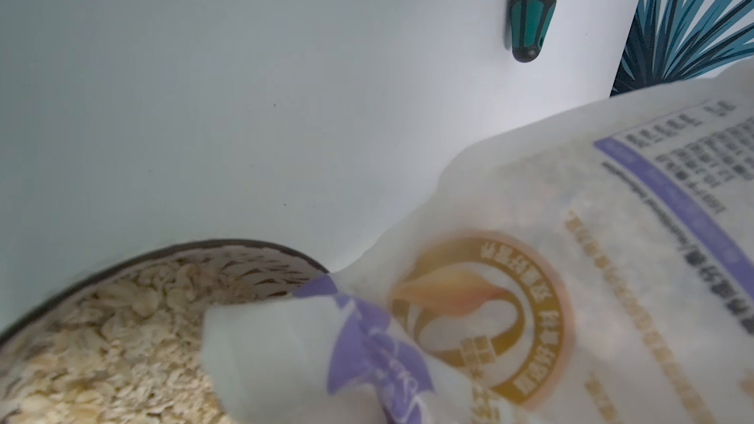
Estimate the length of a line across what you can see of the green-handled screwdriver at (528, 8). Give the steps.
True size: about 3.2 cm
Edges: (507, 7), (554, 11)
Size in the image = sqrt((554 - 507)^2 + (11 - 7)^2) = 47 px
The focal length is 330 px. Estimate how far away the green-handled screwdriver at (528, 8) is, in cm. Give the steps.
Depth = focal length * true size / size in the image = 330 * 3.2 / 47 = 22.5 cm
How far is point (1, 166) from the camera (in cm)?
9.1
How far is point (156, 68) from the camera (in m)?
0.109
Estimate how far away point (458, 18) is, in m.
0.210
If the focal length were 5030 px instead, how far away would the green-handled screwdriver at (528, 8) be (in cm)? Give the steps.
Depth = focal length * true size / size in the image = 5030 * 3.2 / 47 = 342.5 cm
